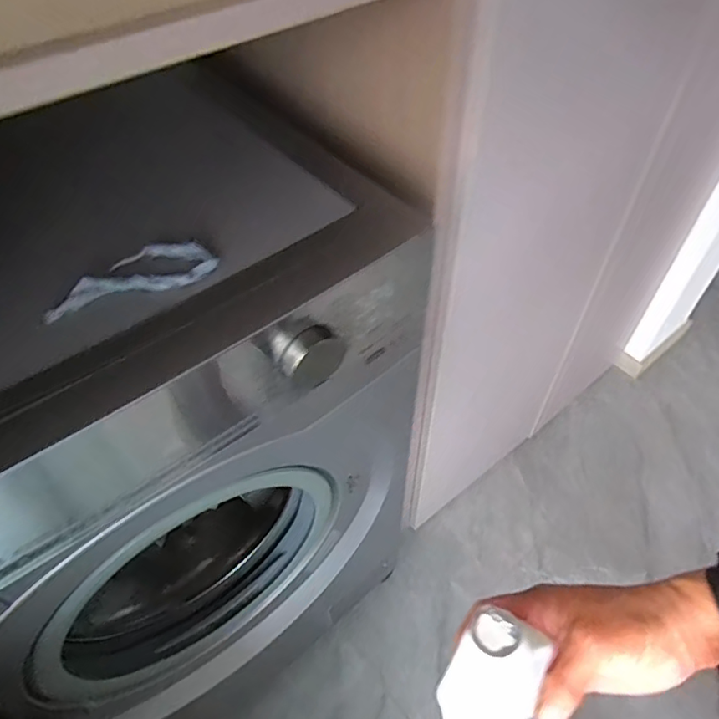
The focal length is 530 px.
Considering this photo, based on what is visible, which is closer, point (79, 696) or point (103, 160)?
point (103, 160)

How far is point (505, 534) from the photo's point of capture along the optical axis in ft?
3.733

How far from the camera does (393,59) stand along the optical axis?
0.471m

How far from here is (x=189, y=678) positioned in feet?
2.350

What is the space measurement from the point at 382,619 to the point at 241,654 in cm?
34.0

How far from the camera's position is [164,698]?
69.8 centimetres

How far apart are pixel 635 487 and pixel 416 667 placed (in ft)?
2.102

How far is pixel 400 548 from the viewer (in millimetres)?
1076

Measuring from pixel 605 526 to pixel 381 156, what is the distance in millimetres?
994

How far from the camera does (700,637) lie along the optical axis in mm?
313

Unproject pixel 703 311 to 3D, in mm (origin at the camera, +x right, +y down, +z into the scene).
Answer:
(1009, -141, 1562)

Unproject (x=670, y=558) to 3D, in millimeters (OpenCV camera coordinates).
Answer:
(655, 419, 1119)

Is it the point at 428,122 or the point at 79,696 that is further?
the point at 79,696

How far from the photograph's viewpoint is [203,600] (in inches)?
28.43

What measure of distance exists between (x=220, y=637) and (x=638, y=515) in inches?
36.44

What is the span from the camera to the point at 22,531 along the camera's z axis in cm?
33.3

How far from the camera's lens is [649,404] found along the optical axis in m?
1.356

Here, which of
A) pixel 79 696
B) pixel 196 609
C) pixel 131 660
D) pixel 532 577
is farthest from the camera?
pixel 532 577

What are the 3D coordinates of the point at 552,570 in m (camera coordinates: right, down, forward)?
(0.396, 0.434, 1.094)

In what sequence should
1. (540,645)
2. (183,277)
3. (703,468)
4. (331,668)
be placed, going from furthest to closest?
(703,468) > (331,668) > (183,277) > (540,645)

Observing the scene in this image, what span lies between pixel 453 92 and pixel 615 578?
1.035m

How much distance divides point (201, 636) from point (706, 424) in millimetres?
1256

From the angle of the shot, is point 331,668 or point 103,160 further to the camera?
point 331,668
